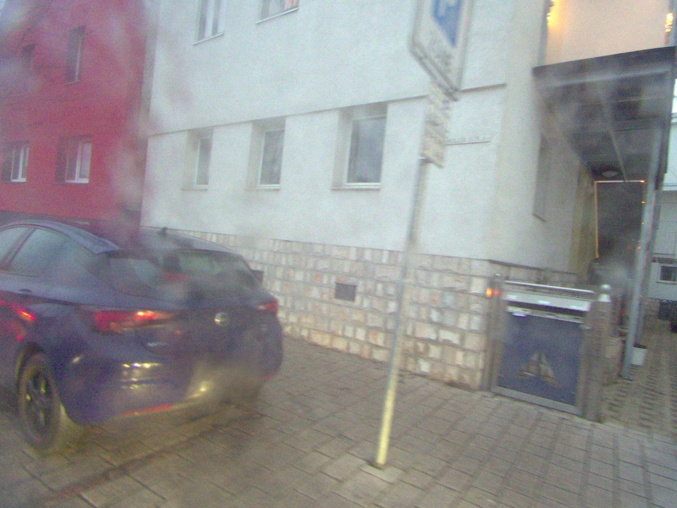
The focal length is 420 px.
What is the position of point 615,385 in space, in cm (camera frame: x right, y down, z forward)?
(407, 185, 584)

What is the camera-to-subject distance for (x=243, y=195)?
7.45 metres

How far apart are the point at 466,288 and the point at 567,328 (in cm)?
114

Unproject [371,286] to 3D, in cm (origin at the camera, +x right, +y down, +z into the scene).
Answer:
(45, 43, 567)

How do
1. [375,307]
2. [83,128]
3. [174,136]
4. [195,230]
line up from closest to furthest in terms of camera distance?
[375,307] < [195,230] < [174,136] < [83,128]

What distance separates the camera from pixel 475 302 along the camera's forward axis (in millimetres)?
4744

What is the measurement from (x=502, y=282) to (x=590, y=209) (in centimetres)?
729

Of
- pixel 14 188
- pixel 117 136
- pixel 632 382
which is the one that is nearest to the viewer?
pixel 632 382

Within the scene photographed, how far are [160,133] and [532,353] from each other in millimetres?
8391

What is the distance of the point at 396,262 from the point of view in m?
5.46

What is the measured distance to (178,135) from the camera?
8865 mm

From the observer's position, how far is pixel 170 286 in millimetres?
3043

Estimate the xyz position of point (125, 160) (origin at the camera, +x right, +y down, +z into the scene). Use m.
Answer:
(-4.96, -2.10, 10.17)

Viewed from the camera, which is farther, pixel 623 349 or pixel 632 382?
pixel 623 349

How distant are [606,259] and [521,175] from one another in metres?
8.49

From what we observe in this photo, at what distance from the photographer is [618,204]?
1029cm

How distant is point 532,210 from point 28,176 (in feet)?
45.1

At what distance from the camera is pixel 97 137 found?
425 inches

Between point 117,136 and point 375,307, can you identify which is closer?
point 375,307

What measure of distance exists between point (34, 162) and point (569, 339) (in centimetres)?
1435

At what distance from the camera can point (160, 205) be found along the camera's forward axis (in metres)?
9.13

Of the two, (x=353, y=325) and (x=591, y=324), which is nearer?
(x=591, y=324)

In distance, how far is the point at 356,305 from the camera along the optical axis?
581 centimetres
